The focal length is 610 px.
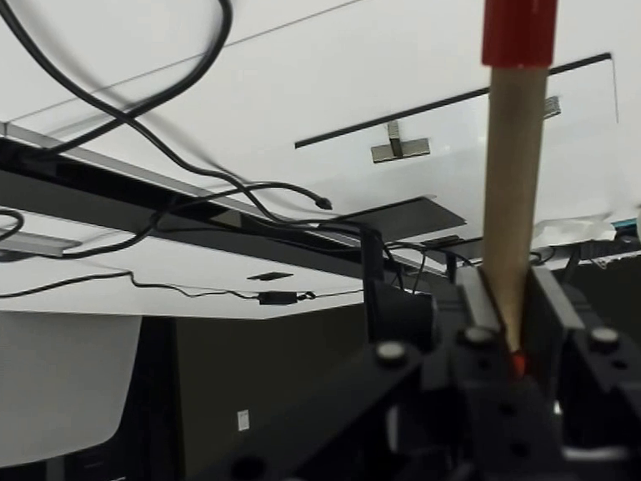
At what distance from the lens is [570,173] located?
822 millimetres

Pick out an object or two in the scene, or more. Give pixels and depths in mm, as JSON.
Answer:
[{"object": "bat", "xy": [514, 153], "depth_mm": 142}]

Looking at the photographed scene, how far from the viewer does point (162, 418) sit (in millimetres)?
4334

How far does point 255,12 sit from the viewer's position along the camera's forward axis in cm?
39.9

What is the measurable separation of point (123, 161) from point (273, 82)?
22.3 centimetres

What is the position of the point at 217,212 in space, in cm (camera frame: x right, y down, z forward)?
(-17.0, -4.7, 104.8)

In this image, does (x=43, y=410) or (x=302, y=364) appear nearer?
(x=43, y=410)

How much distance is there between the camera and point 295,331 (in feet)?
14.264

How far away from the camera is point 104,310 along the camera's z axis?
70.03 inches

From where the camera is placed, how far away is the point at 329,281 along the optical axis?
5.563 feet

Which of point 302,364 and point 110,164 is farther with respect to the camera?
point 302,364

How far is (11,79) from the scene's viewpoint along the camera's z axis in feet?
1.528

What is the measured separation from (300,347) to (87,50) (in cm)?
399.5

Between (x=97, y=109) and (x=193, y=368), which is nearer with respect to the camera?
(x=97, y=109)

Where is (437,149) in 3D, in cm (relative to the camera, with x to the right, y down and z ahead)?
(13.4, -10.4, 69.1)

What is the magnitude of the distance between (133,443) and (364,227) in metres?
3.543

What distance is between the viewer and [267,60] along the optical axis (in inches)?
18.33

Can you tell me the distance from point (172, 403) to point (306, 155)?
4.076m
